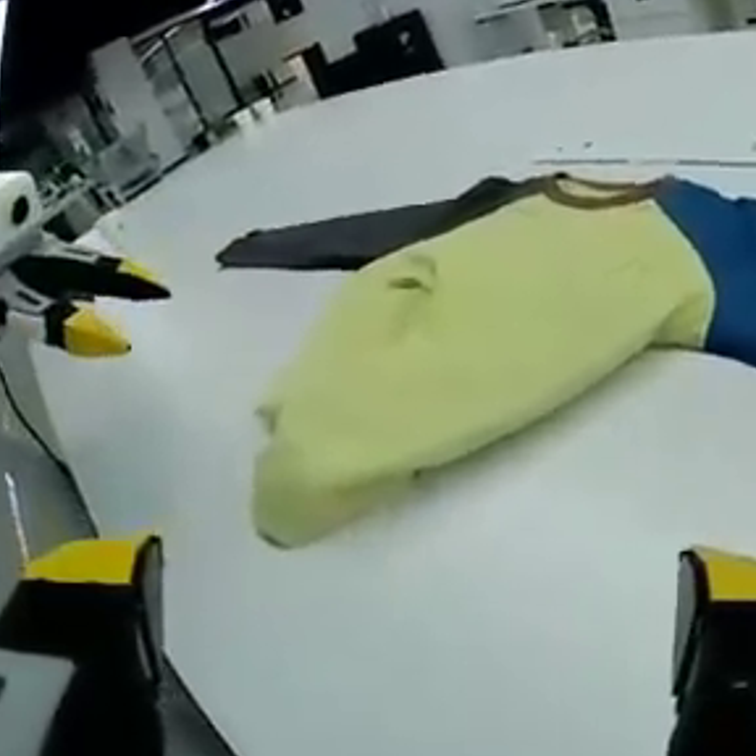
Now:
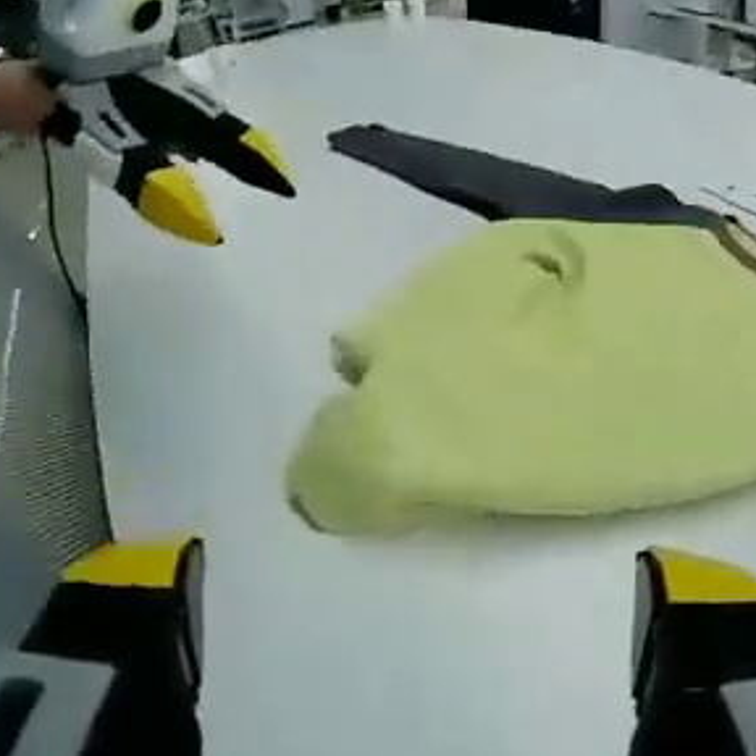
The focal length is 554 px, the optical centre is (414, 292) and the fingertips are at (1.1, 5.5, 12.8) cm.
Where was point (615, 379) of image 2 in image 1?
[481, 344]
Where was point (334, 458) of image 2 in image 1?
[274, 486]
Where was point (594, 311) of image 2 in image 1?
[454, 300]
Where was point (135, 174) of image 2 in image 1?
[56, 326]
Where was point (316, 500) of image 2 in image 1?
[278, 527]
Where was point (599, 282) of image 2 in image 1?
[453, 277]
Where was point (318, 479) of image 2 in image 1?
[275, 511]
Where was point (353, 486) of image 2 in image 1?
[295, 502]
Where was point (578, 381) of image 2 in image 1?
[452, 359]
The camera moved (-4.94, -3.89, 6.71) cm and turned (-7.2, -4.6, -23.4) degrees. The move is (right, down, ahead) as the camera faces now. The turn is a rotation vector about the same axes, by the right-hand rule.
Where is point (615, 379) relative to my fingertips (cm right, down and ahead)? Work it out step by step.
Same point in image 1: (481, 344)
Lens distortion: too large to triangulate
Estimated depth ~ 29.4 cm
Right of the camera ~ 11.3 cm
Down from the camera ~ 4.9 cm
Offset = (right, down, depth) - fingertips = (11.3, 4.9, 29.4) - (1.1, 5.5, 12.8) = (10.2, -0.6, 16.6) cm
Between the fingers? no
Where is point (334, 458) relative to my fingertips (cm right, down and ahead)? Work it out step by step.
Same point in image 1: (274, 486)
Lens distortion: noticeable, but triangulation still works here
Without the rotation = (274, 486) rotated by (7.2, 4.6, 23.4) degrees = (274, 351)
Parallax in y = 351 - 458 = -107 px
Pixels from centre = 351 - 292 = 59 px
Depth = (focal length * move down - pixels from centre * move ahead) / parallax = (554 * (-3.89) - 59 * 6.71) / (-107) = (-2155.06 - 395.89) / (-107) = -2550.95 / (-107) = 23.8 cm
Right of the camera ~ -3.6 cm
Down from the camera ~ 7.4 cm
Offset = (right, down, depth) - fingertips = (-3.6, 7.4, 23.8) - (1.1, 5.5, 12.8) = (-4.7, 1.9, 11.0) cm
Between the fingers? no
